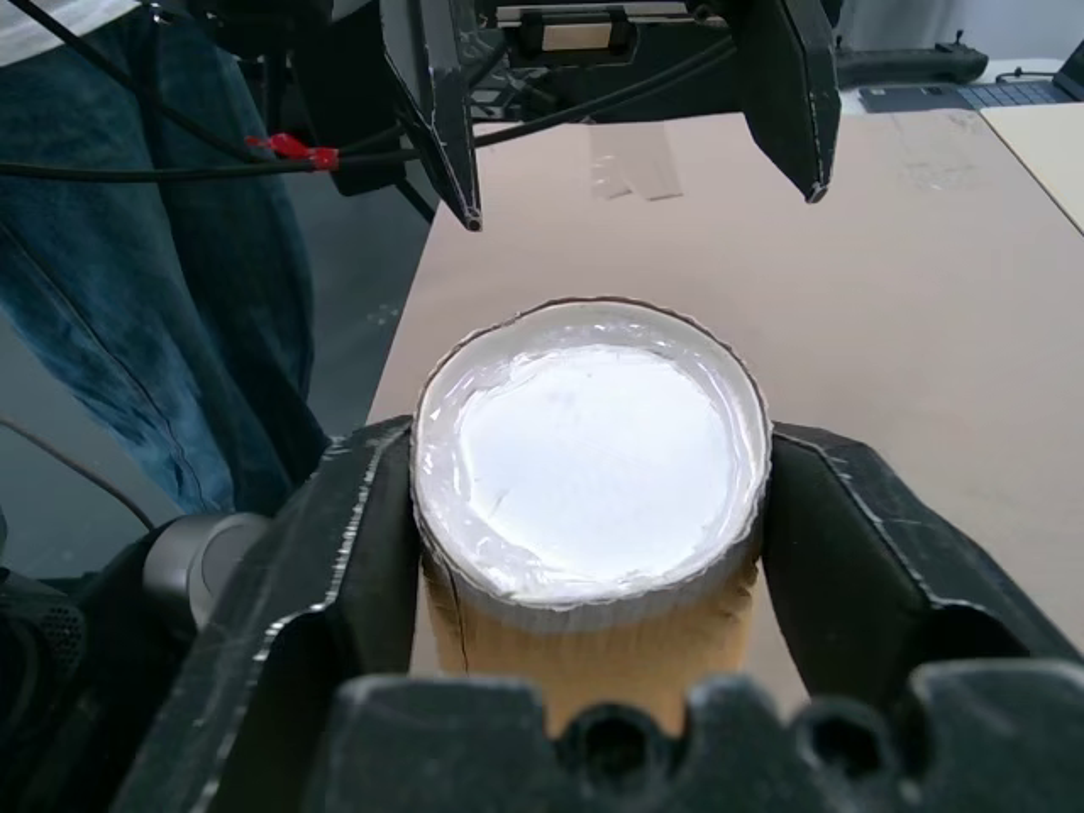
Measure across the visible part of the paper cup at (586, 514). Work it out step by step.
Physical size ≈ 4.4 cm
Opposite edges: (417, 514), (757, 514)
Apparent size = 757 - 417 = 340 px
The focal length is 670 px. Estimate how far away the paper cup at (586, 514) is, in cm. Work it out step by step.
Distance = focal length × physical size / apparent size = 670 × 4.4 / 340 = 8.7 cm
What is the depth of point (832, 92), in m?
0.146
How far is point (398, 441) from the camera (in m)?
0.096
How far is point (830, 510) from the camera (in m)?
0.076
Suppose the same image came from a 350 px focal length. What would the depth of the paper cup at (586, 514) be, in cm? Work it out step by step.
Distance = focal length × physical size / apparent size = 350 × 4.4 / 340 = 4.5 cm
